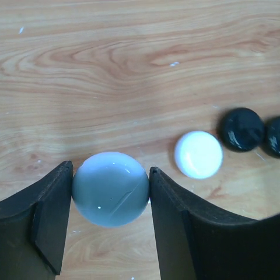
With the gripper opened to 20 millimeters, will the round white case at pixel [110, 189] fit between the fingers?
No
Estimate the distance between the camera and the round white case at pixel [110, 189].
133 millimeters from the camera.
